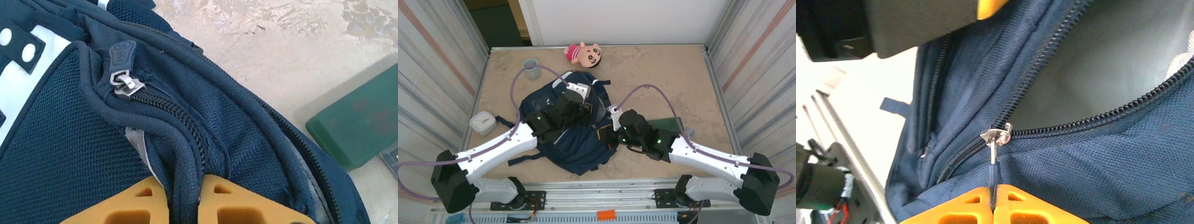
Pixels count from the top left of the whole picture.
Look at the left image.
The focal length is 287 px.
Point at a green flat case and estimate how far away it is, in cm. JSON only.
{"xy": [368, 111], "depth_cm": 33.3}
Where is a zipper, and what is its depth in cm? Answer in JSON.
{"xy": [126, 84], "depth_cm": 10.8}
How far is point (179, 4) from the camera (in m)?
0.397
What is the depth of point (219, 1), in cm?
40.9
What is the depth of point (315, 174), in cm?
10.0
